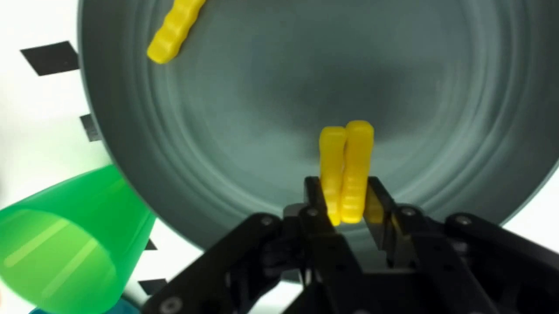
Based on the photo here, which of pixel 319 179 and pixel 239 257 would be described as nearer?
pixel 239 257

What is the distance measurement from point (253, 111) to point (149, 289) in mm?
199

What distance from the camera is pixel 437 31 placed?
174mm

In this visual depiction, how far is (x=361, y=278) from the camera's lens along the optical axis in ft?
0.27

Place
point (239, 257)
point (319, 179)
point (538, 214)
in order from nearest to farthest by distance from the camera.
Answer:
point (239, 257) < point (319, 179) < point (538, 214)

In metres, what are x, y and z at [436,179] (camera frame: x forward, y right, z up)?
(0.207, 0.100, -0.014)

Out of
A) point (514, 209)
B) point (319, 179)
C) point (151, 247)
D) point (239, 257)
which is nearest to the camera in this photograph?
point (239, 257)

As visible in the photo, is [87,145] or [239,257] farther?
[87,145]

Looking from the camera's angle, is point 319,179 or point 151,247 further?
point 151,247

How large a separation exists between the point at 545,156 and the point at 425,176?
62 mm

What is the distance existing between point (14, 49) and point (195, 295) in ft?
0.73

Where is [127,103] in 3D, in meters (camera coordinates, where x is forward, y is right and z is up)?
(0.193, -0.092, 0.033)

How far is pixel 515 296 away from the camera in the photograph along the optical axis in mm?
103

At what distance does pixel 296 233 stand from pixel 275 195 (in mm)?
108

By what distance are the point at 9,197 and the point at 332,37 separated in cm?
28.2

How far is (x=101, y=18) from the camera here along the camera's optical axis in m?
0.16

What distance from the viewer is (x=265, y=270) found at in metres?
0.12

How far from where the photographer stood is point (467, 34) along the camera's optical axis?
17.3 centimetres

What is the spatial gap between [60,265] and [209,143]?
0.417ft

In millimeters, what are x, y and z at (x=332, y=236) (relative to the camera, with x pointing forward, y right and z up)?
(104, 17, -25)

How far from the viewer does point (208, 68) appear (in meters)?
0.20

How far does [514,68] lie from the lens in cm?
17.4

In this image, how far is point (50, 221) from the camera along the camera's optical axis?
211mm
